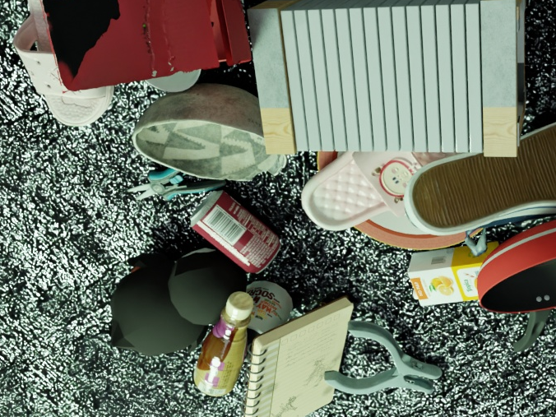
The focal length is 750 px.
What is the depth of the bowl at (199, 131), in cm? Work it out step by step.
Edges: (135, 148), (285, 157)
Physical size ~ 17.7 cm
Size in pixels = sqrt((285 - 135)**2 + (157 - 148)**2) = 150 px
Depth = focal length * physical size / size in pixels = 750 * 17.7 / 150 = 88.5 cm
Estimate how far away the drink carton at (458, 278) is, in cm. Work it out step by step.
Edges: (411, 256), (498, 244)
Physical size ~ 11.3 cm
Size in pixels = sqrt((498 - 411)**2 + (256 - 244)**2) = 88 px
Depth = focal length * physical size / size in pixels = 750 * 11.3 / 88 = 96.3 cm
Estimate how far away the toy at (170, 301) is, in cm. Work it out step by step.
Edges: (115, 289), (245, 289)
Physical size ~ 17.9 cm
Size in pixels = 245 - 115 = 130 px
Depth = focal length * physical size / size in pixels = 750 * 17.9 / 130 = 103.3 cm
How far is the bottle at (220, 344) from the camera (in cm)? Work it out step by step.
Edges: (243, 291), (210, 396)
Physical size ~ 14.3 cm
Size in pixels = sqrt((243 - 210)**2 + (396 - 291)**2) = 110 px
Depth = focal length * physical size / size in pixels = 750 * 14.3 / 110 = 97.5 cm
